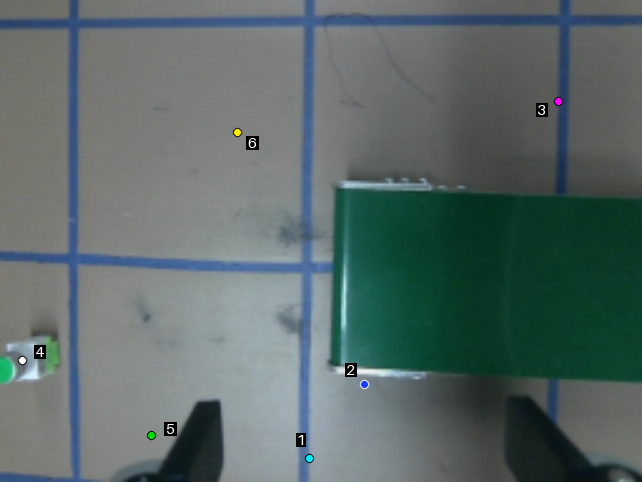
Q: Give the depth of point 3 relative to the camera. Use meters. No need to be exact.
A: 0.41 metres
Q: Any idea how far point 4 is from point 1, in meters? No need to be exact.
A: 0.29 metres
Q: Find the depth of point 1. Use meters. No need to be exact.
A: 0.45 metres
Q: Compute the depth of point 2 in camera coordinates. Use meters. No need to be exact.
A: 0.44 metres
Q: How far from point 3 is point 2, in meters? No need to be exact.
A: 0.31 metres
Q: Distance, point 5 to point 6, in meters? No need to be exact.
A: 0.31 metres
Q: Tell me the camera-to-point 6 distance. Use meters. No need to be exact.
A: 0.44 metres
